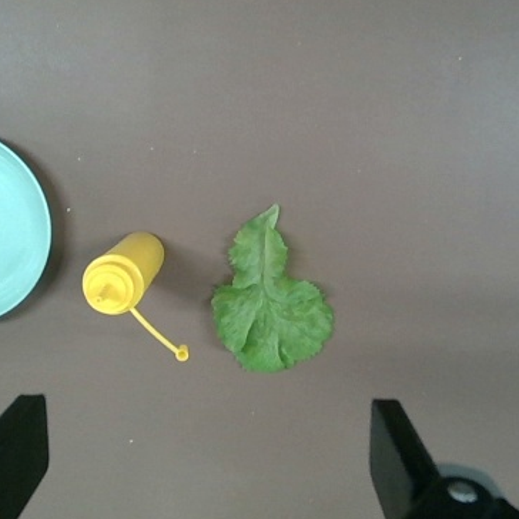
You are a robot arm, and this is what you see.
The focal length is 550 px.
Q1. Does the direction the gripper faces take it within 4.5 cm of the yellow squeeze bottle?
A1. no

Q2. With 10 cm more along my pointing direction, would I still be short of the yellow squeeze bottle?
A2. yes

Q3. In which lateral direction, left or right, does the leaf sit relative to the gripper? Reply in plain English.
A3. It's right for the leaf.

